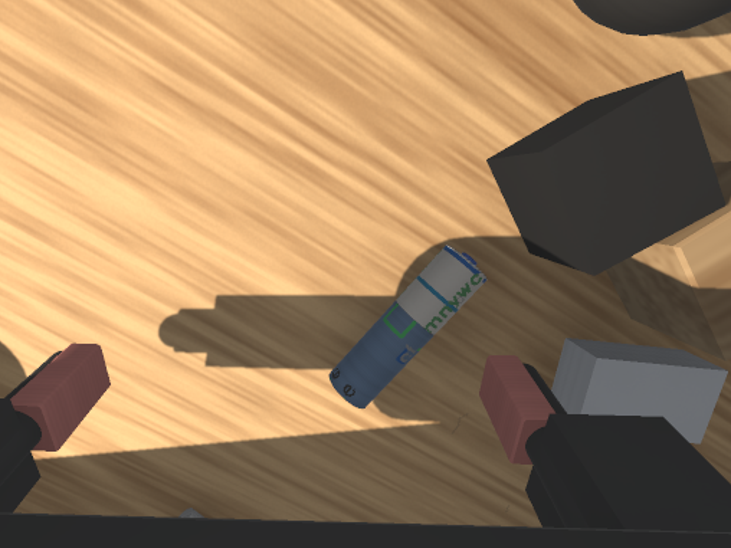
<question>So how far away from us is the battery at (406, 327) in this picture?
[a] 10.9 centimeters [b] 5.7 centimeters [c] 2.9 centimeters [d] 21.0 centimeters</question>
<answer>[a] 10.9 centimeters</answer>
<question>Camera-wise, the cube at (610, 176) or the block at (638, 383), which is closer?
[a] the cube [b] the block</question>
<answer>[a] the cube</answer>
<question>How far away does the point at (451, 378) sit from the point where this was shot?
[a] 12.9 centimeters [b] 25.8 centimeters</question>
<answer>[a] 12.9 centimeters</answer>
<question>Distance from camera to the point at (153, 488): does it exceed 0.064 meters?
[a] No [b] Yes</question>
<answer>[b] Yes</answer>
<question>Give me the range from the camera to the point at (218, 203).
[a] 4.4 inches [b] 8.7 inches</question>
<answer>[a] 4.4 inches</answer>
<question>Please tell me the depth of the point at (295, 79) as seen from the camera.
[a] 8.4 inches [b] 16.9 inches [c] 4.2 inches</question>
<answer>[c] 4.2 inches</answer>
